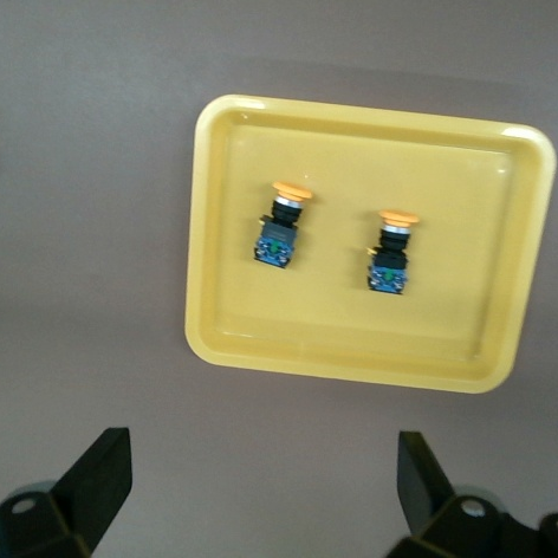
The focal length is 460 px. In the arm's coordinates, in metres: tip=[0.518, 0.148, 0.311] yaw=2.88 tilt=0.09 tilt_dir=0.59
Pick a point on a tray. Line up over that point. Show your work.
Tray: pixel (367, 116)
Spot straight below the gripper: (304, 277)
Offset right in the picture ≈ 0.060 m
Offset up in the picture ≈ 0.155 m
Picture right, in the arm's axes = (cos(yaw), sin(yaw)) = (cos(2.88), sin(2.88)) = (-0.966, 0.259)
Picture up, in the arm's axes = (-sin(yaw), cos(yaw)) = (-0.259, -0.966)
Move = offset right × picture right + offset up × picture up = 0.060 × (-0.966, 0.259) + 0.155 × (-0.259, -0.966) = (-0.098, -0.134) m
Target = tip + move = (0.518, 0.148) + (-0.098, -0.134) = (0.420, 0.014) m
Distance to move = √((-0.098)² + (-0.134)²) = 0.166 m
Already lined up (within 0.02 m)? 0.166 ≥ 0.02, so no
